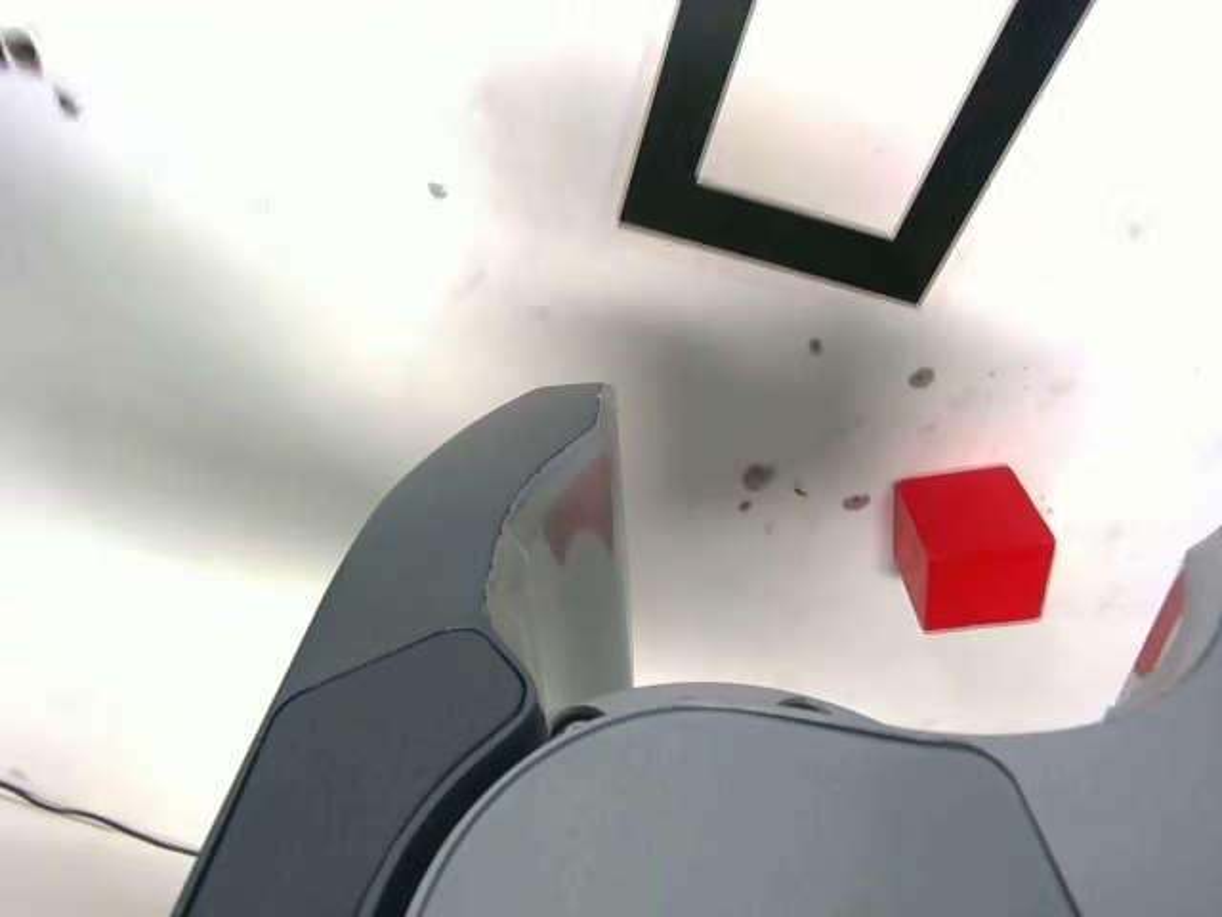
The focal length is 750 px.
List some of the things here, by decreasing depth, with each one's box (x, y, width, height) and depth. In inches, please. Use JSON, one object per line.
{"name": "red cube", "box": [894, 466, 162, 166], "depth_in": 9.4}
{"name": "black square frame", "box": [621, 0, 471, 304], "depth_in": 8.3}

